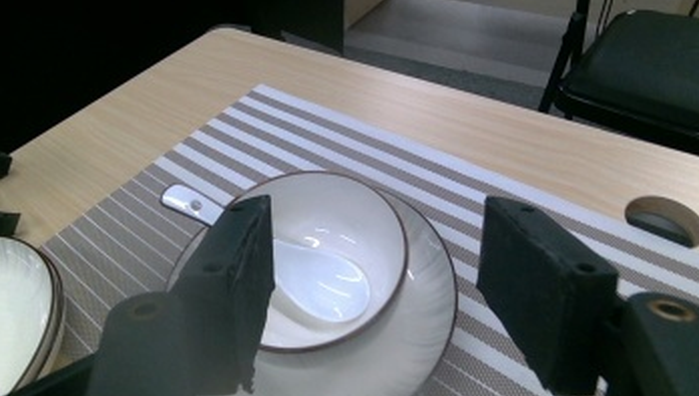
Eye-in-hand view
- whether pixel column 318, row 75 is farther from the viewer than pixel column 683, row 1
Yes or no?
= no
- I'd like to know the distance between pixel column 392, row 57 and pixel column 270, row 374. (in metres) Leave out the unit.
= 1.649
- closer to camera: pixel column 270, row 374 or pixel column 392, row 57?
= pixel column 270, row 374
